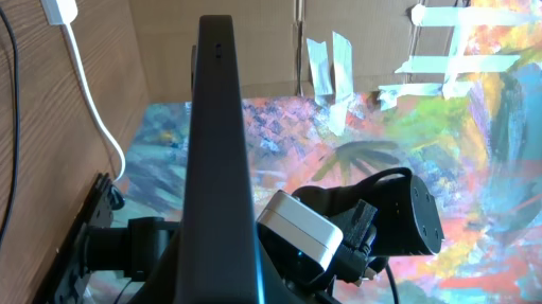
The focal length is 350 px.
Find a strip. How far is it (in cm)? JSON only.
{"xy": [429, 17], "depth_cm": 88.2}
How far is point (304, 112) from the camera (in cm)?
105.0
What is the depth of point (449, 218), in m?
1.24
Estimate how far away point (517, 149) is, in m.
1.09
